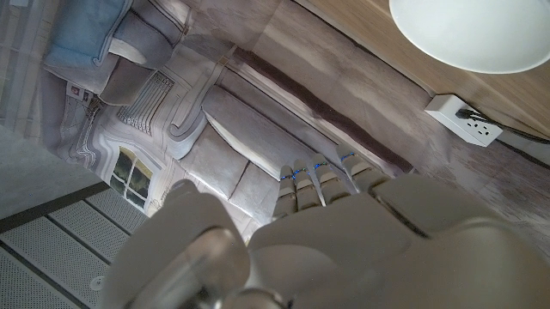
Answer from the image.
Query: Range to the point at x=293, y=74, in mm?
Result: 510
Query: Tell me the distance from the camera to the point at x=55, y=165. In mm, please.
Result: 1098
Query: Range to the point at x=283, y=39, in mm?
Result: 510
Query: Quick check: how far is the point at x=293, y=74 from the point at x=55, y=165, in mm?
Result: 1463
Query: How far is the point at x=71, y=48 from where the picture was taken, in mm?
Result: 595
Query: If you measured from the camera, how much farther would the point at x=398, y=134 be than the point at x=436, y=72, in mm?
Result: 105
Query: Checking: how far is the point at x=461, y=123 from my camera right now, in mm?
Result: 451
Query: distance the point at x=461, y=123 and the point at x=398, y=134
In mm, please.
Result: 128
